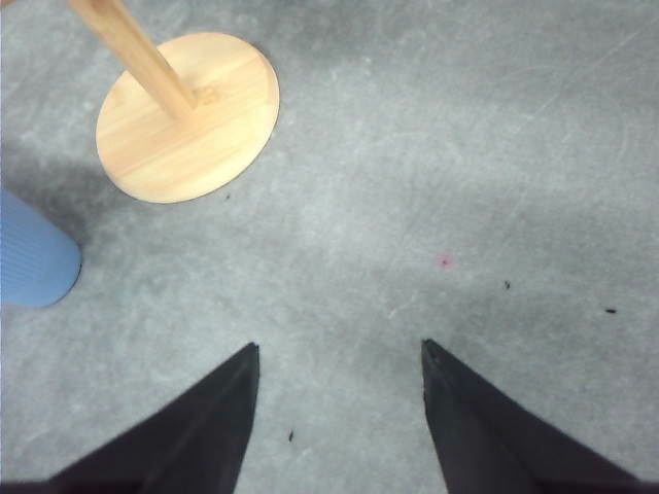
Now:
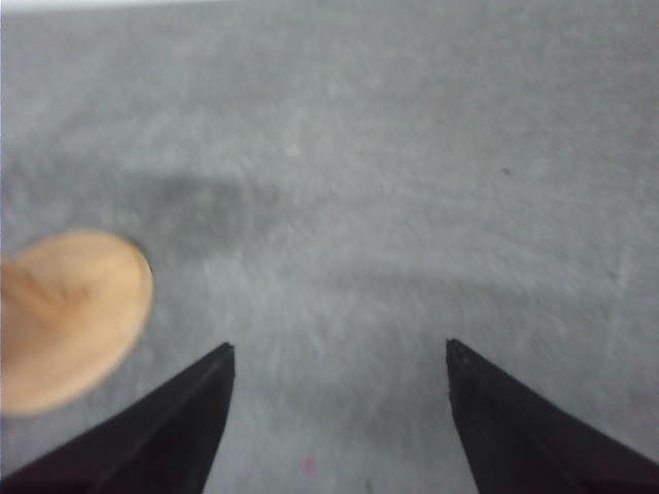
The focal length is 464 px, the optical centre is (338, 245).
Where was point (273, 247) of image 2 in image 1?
[405, 53]
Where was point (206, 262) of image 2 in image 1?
[332, 68]
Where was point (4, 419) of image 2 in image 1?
[148, 204]
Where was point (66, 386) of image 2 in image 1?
[205, 177]
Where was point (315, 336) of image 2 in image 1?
[451, 143]
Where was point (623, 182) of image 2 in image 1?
out of view
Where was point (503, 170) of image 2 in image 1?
out of view
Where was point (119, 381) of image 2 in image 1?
[254, 176]
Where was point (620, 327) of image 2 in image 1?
out of view
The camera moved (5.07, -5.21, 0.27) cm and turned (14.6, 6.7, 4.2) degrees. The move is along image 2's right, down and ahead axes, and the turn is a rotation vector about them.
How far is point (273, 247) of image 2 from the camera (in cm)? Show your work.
Match in image 1: (405, 53)
Lens distortion: small
Corrected for the turn = (405, 53) rotated by (-14.6, -6.7, -4.2) degrees = (338, 180)
Parallax in y = 180 - 247 = -67 px
Pixels from centre = 180 - 245 = -65 px
Depth = (focal length × move down - pixels from centre × move ahead) / parallax = (464 × (-5.21) - (-65) × 0.27) / (-67) = (-2417.44 - (-17.55)) / (-67) = -2399.89 / (-67) = 35.8 cm
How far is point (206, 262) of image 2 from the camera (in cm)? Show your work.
Match in image 1: (332, 68)
Lens distortion: small
Corrected for the turn = (332, 68) rotated by (-14.6, -6.7, -4.2) degrees = (271, 196)
Parallax in y = 196 - 262 = -66 px
Pixels from centre = 196 - 245 = -49 px
Depth = (focal length × move down - pixels from centre × move ahead) / parallax = (464 × (-5.21) - (-49) × 0.27) / (-66) = (-2417.44 - (-13.23)) / (-66) = -2404.21 / (-66) = 36.4 cm
